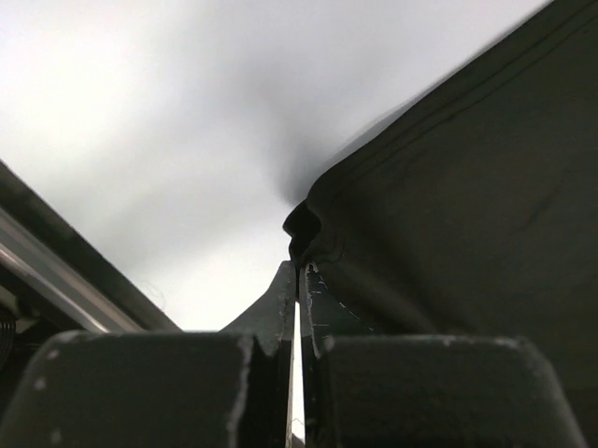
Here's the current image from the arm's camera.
Q1. Along the viewing direction, how far away is the point at column 179, row 102? Answer in centimetres.
A1. 16.4

Q2. From the camera, how far is the point at column 203, row 66? Answer in centimetres.
A2. 15.7

Q3. What is the direct line distance between the point at column 338, row 219 and the point at column 203, row 66? Answer in centimetres.
A3. 10.5

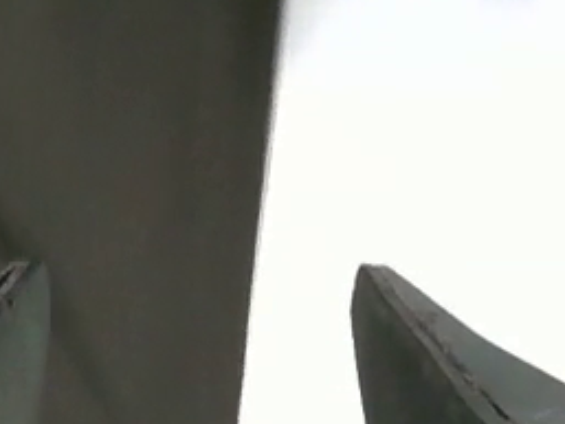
Q4. Along the viewing direction, how far away is the point at column 135, row 176? Answer in centimetres.
A4. 25.2

Q5. From the camera, how far is the point at column 333, row 293? Answer in centimetres.
A5. 25.3

Q6. What is the direct line distance between the point at column 135, row 176 and the point at column 240, row 12? Answer in centimetres.
A6. 5.9

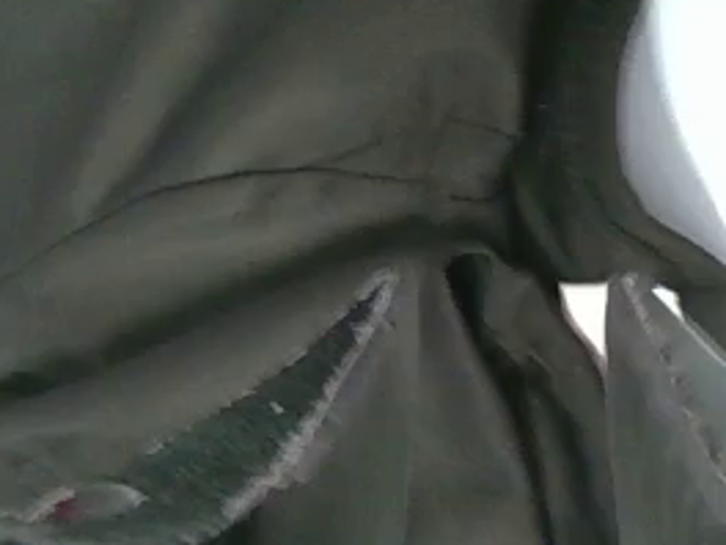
Q7. Along the viewing direction, how far away is the point at column 334, row 89? Answer in centimetres.
A7. 22.9

Q8. From the camera, how far is the point at column 160, row 152? Answer in centimetres.
A8. 25.1

Q9. What is the direct line distance between the point at column 334, row 89 and the point at column 433, row 116? Answer in centimetres.
A9. 2.1

